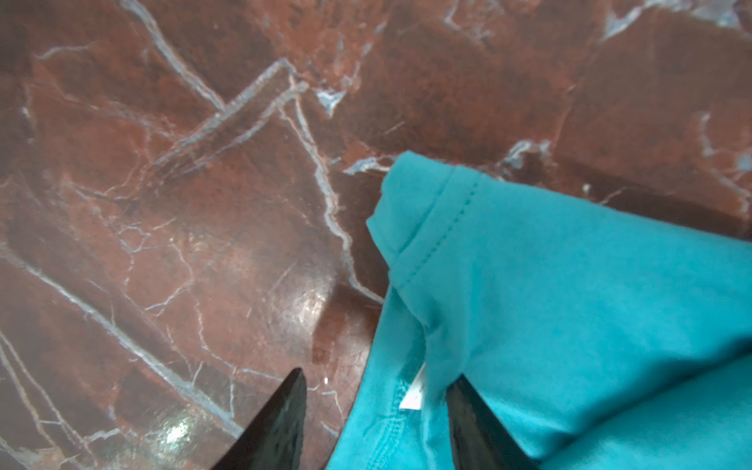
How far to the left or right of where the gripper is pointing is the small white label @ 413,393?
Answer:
right by 1.5 centimetres
